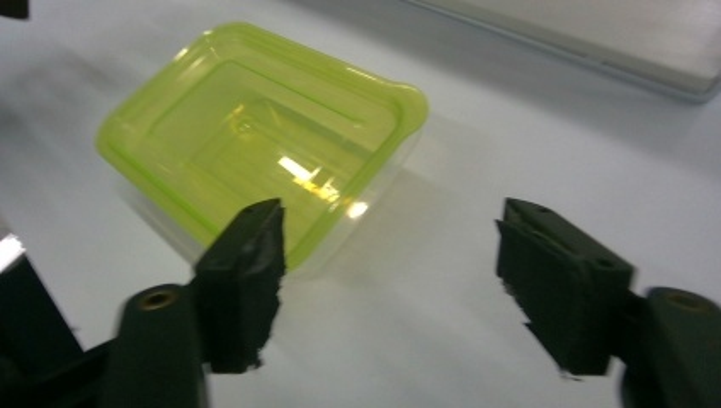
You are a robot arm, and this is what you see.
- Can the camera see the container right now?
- yes
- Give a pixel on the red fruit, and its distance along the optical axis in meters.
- There isn't a red fruit in this view.
